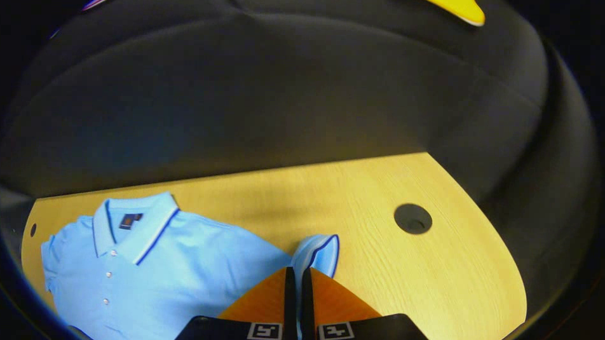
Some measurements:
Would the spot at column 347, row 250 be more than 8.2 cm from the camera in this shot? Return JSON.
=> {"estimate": true}
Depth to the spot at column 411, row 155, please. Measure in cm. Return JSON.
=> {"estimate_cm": 34.7}
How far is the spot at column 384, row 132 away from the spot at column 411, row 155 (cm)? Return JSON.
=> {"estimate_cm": 11.3}
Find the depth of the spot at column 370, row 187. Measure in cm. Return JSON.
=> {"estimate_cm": 27.9}
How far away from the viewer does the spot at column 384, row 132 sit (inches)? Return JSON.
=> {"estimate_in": 11.0}
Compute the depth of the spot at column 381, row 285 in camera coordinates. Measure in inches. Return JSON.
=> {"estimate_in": 6.2}
